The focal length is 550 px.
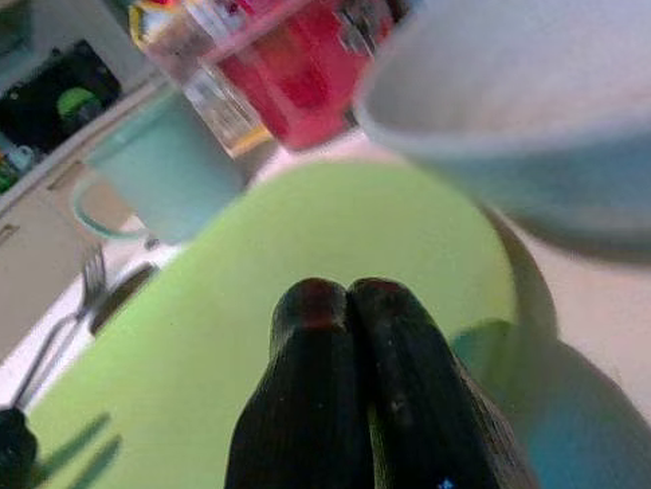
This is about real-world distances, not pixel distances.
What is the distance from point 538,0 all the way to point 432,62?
0.045 meters

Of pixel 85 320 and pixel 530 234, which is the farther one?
pixel 85 320

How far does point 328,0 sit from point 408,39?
143mm

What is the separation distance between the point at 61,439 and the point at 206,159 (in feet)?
0.649

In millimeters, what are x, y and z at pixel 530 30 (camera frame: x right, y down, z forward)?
(71, -74, 190)

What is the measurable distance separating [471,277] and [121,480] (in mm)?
140

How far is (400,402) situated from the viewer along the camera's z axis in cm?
6.6

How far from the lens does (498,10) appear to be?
18.9 cm

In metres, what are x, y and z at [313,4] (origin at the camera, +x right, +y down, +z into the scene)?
(-0.007, -0.133, 0.303)

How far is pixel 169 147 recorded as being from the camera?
1.116 feet

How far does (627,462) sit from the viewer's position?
10.3cm

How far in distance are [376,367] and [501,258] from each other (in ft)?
0.287

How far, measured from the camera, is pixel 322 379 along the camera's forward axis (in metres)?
0.067

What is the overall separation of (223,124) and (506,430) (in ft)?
1.458

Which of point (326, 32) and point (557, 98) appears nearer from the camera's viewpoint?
point (557, 98)

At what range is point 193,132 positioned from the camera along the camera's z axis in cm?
35.3

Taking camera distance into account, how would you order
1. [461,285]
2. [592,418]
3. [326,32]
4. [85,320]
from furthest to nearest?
[85,320], [326,32], [461,285], [592,418]

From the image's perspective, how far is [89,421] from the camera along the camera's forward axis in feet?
0.735

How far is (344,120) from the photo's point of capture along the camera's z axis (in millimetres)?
341

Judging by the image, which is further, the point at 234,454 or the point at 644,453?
the point at 644,453

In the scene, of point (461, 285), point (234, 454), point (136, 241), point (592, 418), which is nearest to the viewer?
point (234, 454)

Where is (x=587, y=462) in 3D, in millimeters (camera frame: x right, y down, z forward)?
(52, 44, 107)

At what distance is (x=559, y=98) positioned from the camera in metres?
0.186
